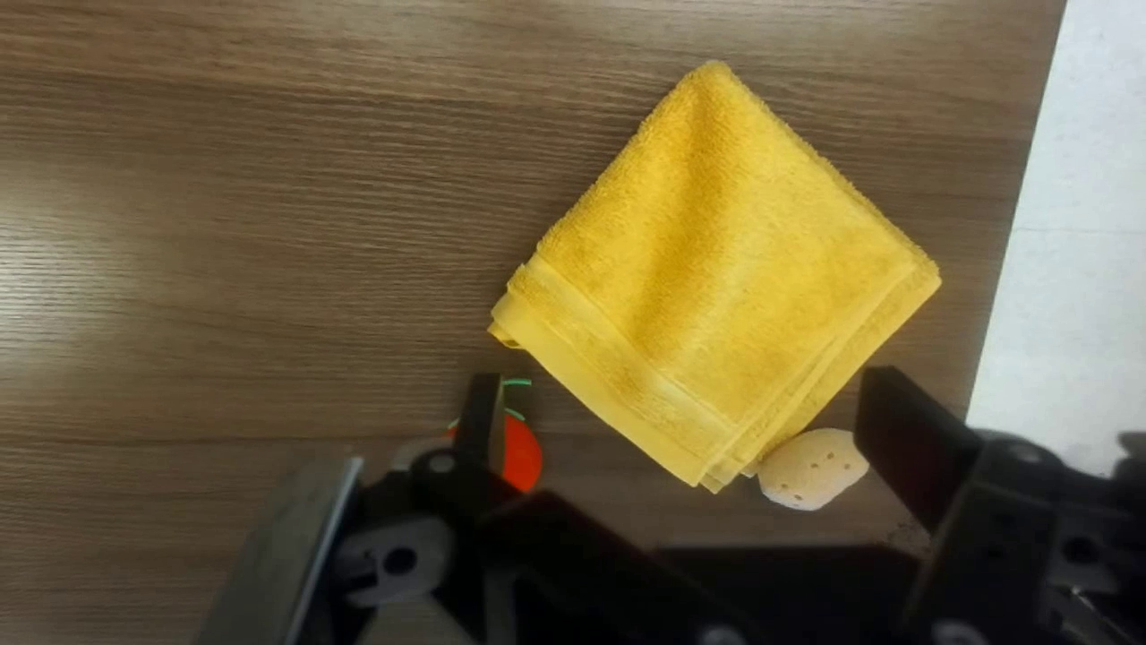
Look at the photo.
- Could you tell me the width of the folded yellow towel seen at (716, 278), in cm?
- Around 17.6 cm
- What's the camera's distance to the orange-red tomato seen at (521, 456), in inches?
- Around 14.6 in
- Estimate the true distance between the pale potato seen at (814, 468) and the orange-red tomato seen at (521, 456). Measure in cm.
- Around 16.6 cm
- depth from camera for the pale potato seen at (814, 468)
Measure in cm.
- Around 37.1 cm
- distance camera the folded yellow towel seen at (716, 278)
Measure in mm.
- Around 337 mm
